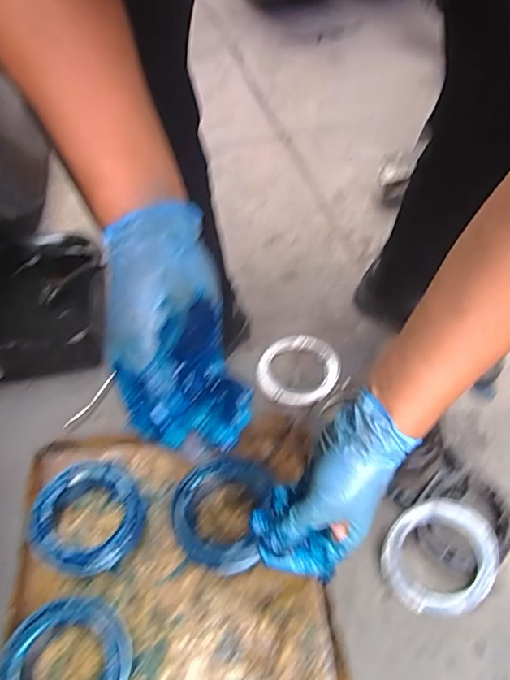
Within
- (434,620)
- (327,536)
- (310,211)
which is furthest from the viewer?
(310,211)

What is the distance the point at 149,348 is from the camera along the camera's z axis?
0.28m

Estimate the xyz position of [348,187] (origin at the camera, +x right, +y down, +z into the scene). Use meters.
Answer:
(0.197, -0.318, 1.040)

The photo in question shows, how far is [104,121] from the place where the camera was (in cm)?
29.2

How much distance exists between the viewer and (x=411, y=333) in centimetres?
36.2

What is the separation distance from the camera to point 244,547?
55.7cm

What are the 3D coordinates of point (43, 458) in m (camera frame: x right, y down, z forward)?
(-0.297, 0.167, 0.662)

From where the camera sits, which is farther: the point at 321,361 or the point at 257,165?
the point at 257,165

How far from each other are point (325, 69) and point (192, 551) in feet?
4.33

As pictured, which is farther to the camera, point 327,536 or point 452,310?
point 327,536

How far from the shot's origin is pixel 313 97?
1315mm

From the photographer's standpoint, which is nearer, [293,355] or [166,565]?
[166,565]

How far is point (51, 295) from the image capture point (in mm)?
831

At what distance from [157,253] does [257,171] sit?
34.36 inches

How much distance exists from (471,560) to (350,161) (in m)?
0.87

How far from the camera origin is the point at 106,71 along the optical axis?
0.966 ft

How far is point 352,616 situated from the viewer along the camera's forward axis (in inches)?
21.15

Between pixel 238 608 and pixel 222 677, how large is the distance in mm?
71

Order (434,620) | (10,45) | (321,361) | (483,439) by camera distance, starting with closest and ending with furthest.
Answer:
1. (10,45)
2. (434,620)
3. (483,439)
4. (321,361)

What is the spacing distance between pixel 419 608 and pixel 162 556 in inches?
12.47

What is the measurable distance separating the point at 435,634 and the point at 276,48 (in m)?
1.48

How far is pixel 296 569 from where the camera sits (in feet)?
1.26

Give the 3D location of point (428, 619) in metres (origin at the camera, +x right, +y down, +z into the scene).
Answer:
(0.201, 0.324, 0.540)
